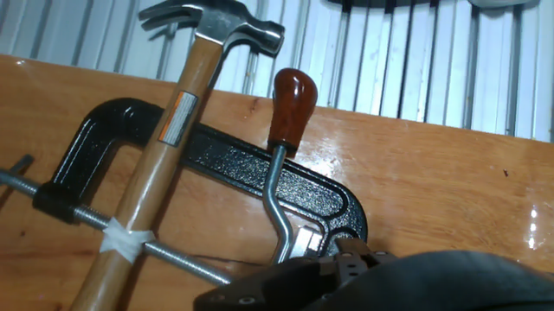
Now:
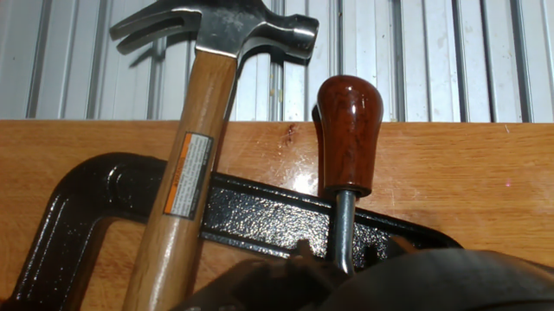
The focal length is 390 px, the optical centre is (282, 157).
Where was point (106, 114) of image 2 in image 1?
[128, 70]
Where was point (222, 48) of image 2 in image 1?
[214, 37]
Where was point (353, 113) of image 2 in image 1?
[294, 95]
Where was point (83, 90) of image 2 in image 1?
[114, 51]
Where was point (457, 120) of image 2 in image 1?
[373, 113]
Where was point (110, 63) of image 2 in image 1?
[135, 35]
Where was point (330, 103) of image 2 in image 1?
[280, 85]
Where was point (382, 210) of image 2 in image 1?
[308, 166]
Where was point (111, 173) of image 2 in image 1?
[126, 111]
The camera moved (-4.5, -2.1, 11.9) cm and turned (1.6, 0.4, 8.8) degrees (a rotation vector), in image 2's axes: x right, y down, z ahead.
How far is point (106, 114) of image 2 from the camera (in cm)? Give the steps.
In image 1: (128, 70)
Lens distortion: small
Corrected for the turn = (128, 70) rotated by (-1.6, -0.4, -8.8) degrees = (115, 106)
Disparity in x = 115 - 106 = 9 px, too small to triangulate
Depth by eye: about 29.3 cm
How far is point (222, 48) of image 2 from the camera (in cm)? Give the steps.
In image 1: (214, 37)
Lens distortion: small
Corrected for the turn = (214, 37) rotated by (-1.6, -0.4, -8.8) degrees = (195, 61)
Disparity in x = 195 - 222 = -27 px
Pixels from centre = 195 - 282 = -87 px
Depth = (focal length * move right - pixels from centre * move ahead) / disparity = (390 * (-4.5) - (-87) * 11.9) / (-27) = (-1755 - (-1035.3)) / (-27) = -719.7 / (-27) = 26.7 cm
